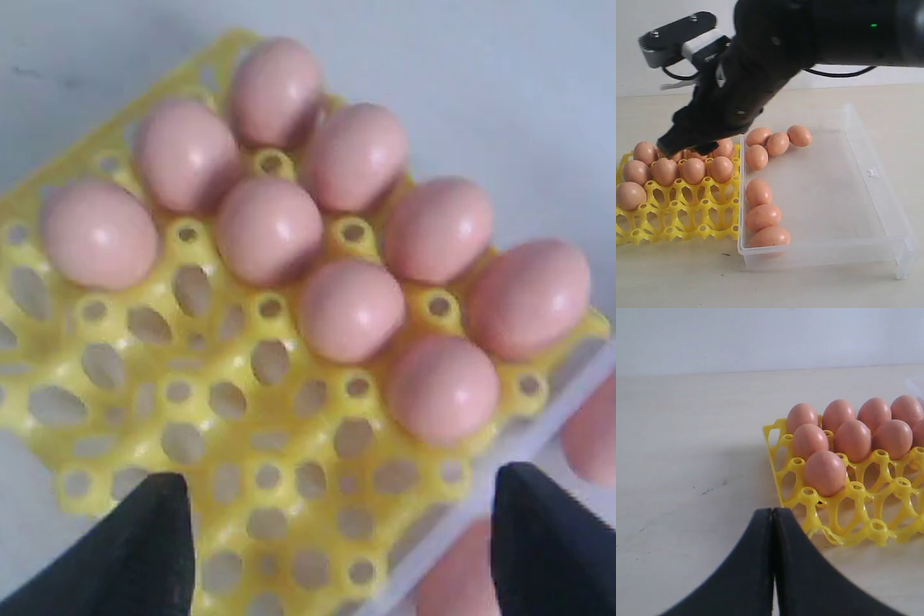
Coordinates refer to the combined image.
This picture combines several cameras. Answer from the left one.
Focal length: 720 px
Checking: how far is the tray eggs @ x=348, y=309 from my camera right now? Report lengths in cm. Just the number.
26.2

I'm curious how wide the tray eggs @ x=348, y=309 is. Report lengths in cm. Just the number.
3.7

